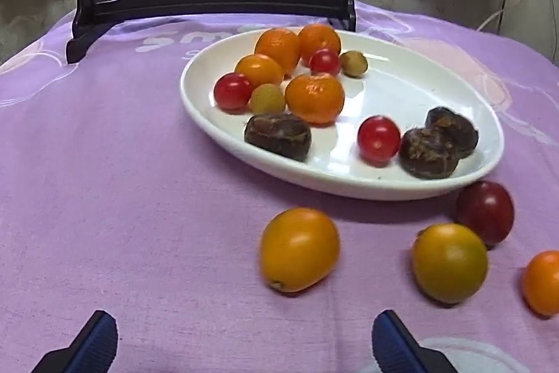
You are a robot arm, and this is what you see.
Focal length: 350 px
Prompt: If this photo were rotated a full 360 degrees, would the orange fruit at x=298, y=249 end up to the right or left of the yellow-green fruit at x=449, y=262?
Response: left

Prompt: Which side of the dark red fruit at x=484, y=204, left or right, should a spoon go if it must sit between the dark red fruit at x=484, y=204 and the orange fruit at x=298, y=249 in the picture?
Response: left

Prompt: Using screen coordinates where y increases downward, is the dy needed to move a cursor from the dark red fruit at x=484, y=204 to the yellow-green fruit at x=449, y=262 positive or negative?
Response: positive

